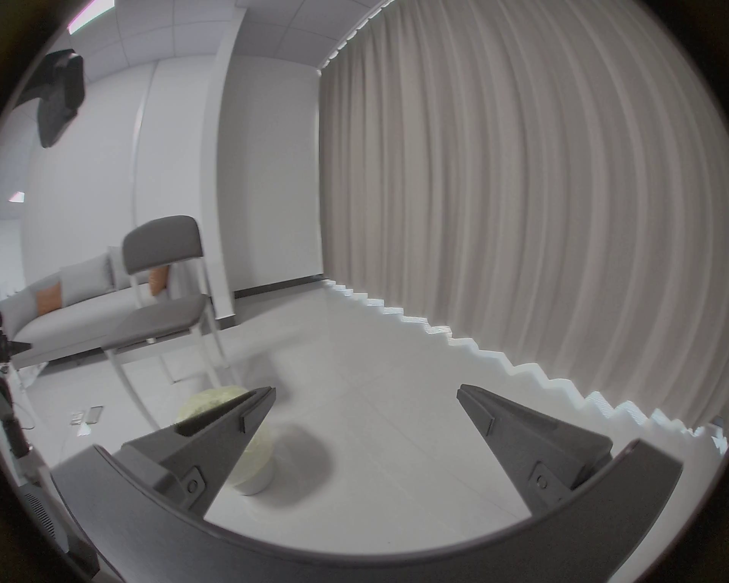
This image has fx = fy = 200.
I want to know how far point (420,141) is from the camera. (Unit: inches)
40.6in

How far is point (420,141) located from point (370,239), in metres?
0.829m

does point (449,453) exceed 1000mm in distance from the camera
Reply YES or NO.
NO

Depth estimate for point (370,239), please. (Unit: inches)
63.2in

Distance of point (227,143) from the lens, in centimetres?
147.8cm

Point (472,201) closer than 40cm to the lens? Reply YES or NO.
NO

